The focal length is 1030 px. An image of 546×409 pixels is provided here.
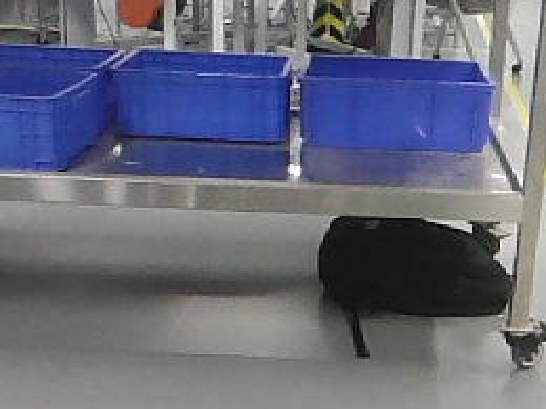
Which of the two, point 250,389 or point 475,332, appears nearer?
point 250,389

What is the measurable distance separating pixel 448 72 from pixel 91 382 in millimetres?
1231

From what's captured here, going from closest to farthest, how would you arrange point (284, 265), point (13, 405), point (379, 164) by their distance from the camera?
point (13, 405)
point (379, 164)
point (284, 265)

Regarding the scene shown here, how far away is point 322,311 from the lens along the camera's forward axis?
7.936 feet

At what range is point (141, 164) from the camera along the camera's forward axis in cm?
221.1

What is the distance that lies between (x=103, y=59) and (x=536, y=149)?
115.8cm

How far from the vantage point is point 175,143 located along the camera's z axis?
7.958 feet

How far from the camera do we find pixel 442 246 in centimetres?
244.7

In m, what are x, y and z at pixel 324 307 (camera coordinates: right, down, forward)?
(0.125, 0.245, 2.444)

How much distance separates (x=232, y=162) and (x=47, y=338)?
55.5 centimetres

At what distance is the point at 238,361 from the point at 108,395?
29.4cm

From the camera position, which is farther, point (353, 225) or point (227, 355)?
point (353, 225)

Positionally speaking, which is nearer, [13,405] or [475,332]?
[13,405]

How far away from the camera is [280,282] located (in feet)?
8.502

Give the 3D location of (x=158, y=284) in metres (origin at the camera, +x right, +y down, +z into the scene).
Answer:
(-0.281, 0.199, 2.573)

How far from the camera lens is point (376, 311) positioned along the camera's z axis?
2.418 meters

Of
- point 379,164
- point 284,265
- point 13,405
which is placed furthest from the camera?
point 284,265

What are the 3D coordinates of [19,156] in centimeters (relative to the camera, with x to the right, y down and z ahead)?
(-51.3, -9.7, 214.5)

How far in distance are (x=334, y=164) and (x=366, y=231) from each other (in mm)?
273

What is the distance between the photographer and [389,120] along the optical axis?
2421 millimetres

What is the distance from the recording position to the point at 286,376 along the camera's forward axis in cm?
211.0

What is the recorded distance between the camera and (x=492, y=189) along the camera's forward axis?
209.7 centimetres

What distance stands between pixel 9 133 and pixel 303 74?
81.3 cm
